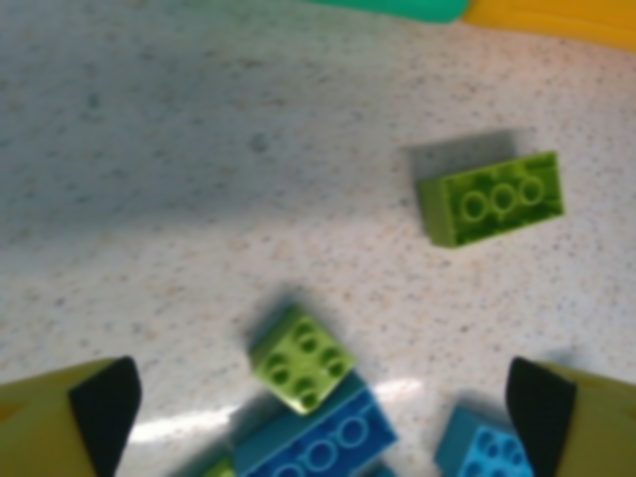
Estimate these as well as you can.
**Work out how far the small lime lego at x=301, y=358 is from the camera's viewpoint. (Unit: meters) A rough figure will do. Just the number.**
0.16

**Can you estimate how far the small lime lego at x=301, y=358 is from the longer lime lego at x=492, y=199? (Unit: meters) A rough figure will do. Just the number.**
0.11

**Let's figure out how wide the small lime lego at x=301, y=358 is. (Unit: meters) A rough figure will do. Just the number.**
0.04

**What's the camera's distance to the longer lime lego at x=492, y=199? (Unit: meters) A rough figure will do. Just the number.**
0.17

